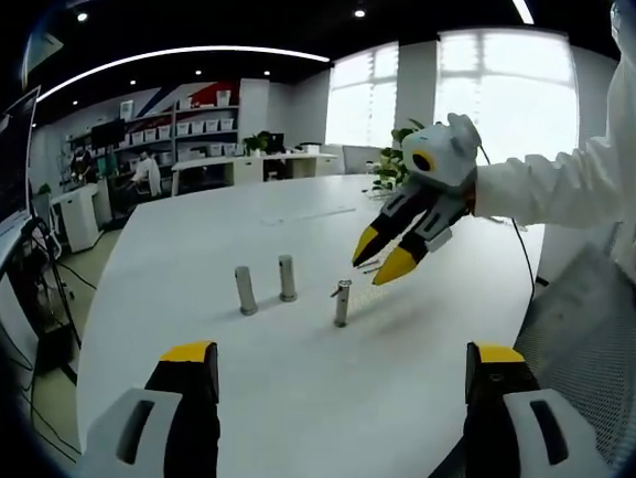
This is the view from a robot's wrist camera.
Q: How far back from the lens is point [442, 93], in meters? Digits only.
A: 2.090
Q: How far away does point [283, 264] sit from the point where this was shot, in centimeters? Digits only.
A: 30.4
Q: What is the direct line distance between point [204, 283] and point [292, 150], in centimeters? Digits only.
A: 364.5
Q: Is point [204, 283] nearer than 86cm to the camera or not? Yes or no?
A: Yes.
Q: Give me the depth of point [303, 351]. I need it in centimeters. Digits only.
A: 24.5
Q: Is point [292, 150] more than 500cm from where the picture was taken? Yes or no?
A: No.
